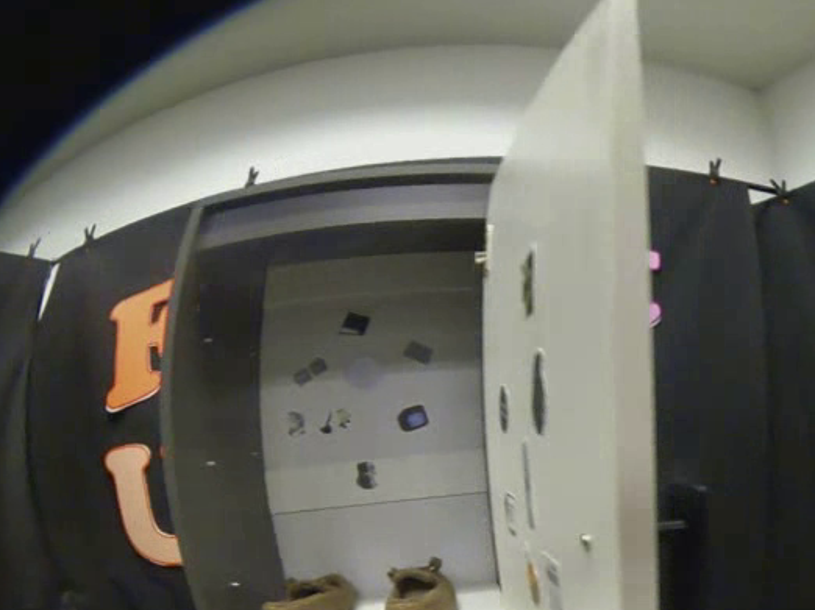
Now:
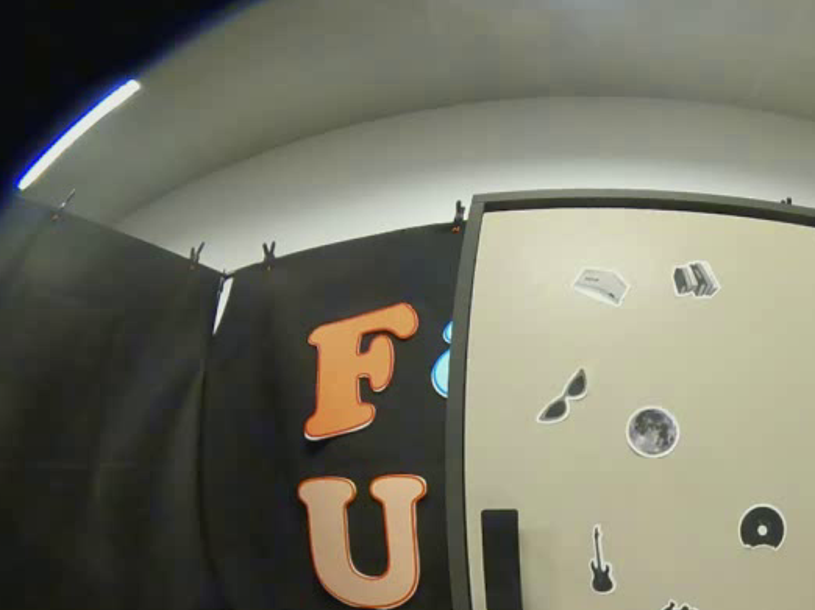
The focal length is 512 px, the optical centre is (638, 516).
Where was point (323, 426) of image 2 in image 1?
[121, 398]
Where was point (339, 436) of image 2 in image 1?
[133, 405]
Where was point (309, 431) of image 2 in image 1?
[109, 403]
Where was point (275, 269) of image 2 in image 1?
[92, 250]
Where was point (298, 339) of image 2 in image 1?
[103, 316]
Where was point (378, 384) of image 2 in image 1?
[166, 353]
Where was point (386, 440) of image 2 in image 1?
[174, 410]
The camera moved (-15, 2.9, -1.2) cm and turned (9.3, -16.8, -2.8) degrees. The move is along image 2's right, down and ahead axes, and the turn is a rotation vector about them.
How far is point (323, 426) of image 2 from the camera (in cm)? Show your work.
Same point in image 1: (121, 398)
Lens distortion: too large to triangulate
Depth ≈ 90.9 cm
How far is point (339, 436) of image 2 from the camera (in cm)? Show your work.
Same point in image 1: (133, 405)
Lens distortion: too large to triangulate
Depth ≈ 91.4 cm
